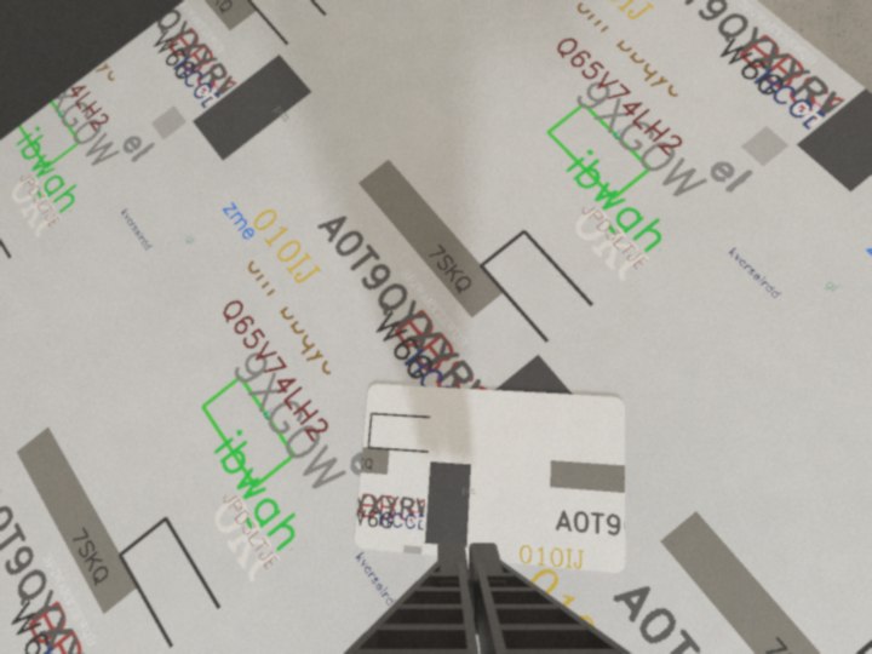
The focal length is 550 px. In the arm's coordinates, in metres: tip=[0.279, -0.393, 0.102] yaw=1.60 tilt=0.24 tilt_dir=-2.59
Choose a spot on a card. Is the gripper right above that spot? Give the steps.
Card: at (494, 475)
Spot straight below the gripper: (471, 551)
Gap right in the image ~ 0.009 m
Gap up in the image ~ 0.024 m
Image right, in the arm's axes = (cos(yaw), sin(yaw)) = (cos(1.60), sin(1.60)) = (-0.029, 1.000)
Image up, in the arm's axes = (-sin(yaw), cos(yaw)) = (-1.000, -0.029)
Move = gap right * image right + gap up * image up = 0.009 * (-0.029, 1.000) + 0.024 * (-1.000, -0.029) = (-0.024, 0.008) m
New position = tip + move = (0.279, -0.393) + (-0.024, 0.008) = (0.255, -0.385) m
Distance to move = sqrt((-0.024)**2 + 0.008**2) = 0.025 m
Lined up (within 0.02 m)? 0.025 >= 0.02, so no
